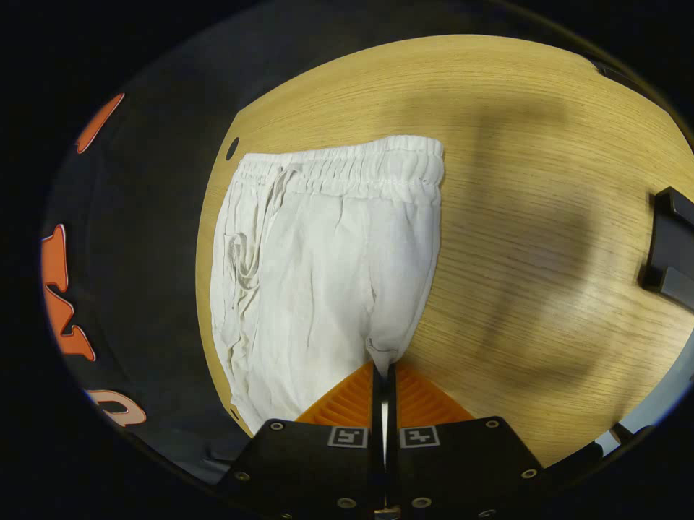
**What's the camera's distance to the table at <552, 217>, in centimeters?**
Approximately 7.4 centimeters

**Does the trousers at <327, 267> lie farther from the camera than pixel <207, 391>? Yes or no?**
No

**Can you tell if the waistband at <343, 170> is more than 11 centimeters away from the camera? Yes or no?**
Yes

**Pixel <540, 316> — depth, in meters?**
Approximately 0.077 meters

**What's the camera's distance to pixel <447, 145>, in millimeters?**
Approximately 110 millimeters

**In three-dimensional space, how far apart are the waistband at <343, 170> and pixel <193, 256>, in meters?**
Approximately 0.546 meters

